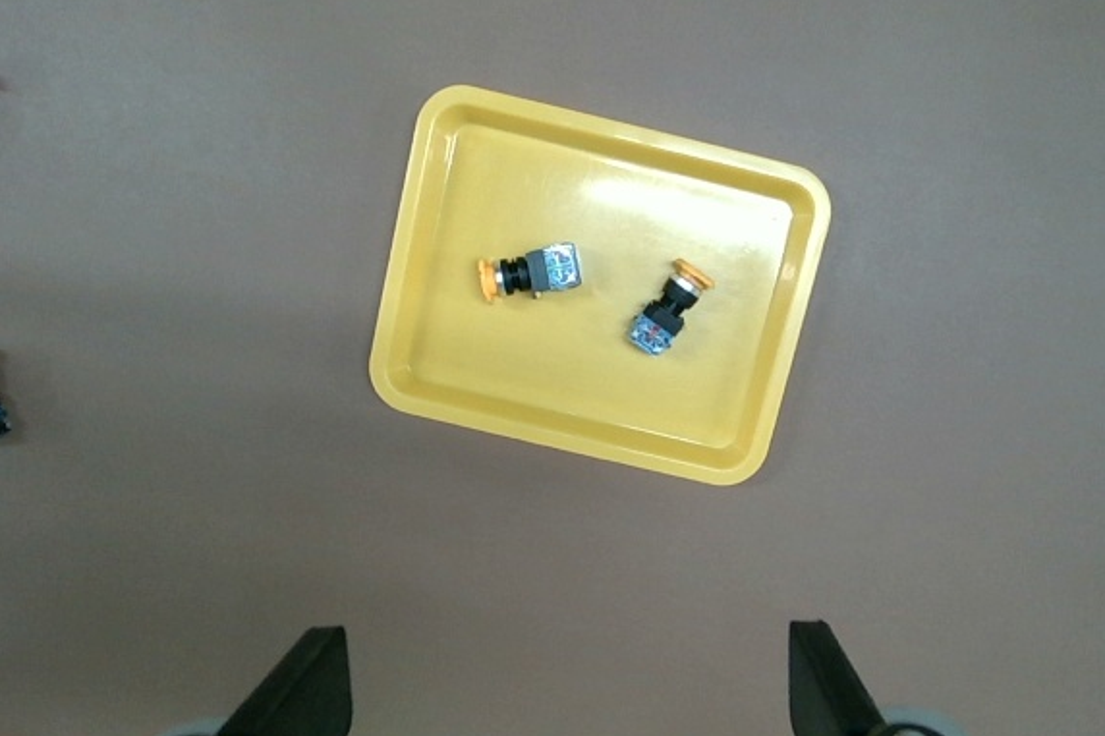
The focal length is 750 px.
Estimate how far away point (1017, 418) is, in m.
0.63
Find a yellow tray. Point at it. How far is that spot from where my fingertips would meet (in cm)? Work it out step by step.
Where the fingertips would meet: pixel (569, 636), depth: about 16.4 cm
Yellow tray: pixel (512, 176), depth: about 61.1 cm
Ahead = object depth - fingertip depth = 61.1 - 16.4 = 44.7 cm
Right of the fingertips: about -7.6 cm
Down from the fingertips: about -21.3 cm
Straight-line distance = sqrt(ahead^2 + right^2 + down^2) = sqrt(44.7^2 + (-7.6)^2 + (-21.3)^2) = 50.1 cm
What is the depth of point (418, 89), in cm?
60.2
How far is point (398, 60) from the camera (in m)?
0.60
